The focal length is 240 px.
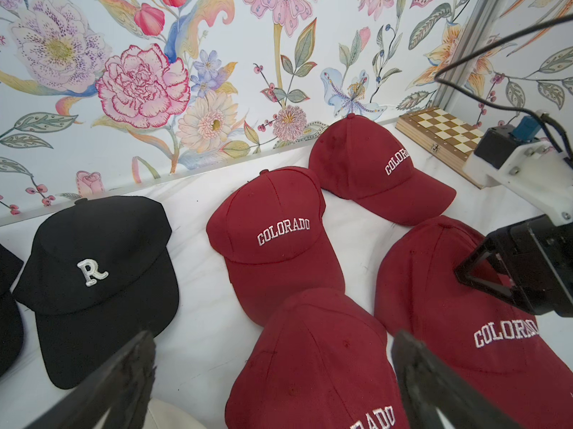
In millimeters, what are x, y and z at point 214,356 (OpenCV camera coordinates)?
(-88, 162, 292)

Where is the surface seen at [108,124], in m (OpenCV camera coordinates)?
(-0.325, -0.154, 0.419)

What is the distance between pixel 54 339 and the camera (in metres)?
0.282

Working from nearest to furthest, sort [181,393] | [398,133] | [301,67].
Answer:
[181,393], [301,67], [398,133]

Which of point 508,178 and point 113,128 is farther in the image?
point 113,128

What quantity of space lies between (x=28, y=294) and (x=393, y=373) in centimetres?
45.0

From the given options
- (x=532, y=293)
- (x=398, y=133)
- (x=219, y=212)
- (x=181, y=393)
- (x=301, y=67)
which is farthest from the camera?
(x=398, y=133)

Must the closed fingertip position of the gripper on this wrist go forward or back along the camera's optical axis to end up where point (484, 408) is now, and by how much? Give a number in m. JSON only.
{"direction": "back", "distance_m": 0.033}

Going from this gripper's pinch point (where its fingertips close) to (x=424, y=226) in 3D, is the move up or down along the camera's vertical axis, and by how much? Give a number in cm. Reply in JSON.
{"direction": "up", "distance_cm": 3.4}

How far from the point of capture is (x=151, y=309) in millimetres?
306

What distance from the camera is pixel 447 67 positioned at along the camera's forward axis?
647mm

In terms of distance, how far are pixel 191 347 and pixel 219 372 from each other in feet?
0.151

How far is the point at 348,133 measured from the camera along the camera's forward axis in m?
0.442

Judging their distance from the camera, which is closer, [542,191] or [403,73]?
[542,191]

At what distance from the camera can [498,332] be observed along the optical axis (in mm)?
249

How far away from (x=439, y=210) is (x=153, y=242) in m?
0.455

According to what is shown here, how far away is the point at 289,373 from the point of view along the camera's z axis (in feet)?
0.676

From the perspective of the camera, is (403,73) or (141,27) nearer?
(141,27)

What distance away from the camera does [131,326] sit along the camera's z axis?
28.9cm

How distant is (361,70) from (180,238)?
53.0 centimetres

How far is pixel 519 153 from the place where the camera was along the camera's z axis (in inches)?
8.48

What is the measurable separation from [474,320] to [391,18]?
563 mm

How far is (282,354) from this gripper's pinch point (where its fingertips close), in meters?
0.138

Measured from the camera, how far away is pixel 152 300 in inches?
12.33

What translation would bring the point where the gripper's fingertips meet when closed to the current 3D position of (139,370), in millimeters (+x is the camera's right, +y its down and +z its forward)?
(-47, 4, -12)

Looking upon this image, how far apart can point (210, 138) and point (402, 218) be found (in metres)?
0.408

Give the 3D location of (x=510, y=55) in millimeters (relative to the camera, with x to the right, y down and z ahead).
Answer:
(505, -338, 565)
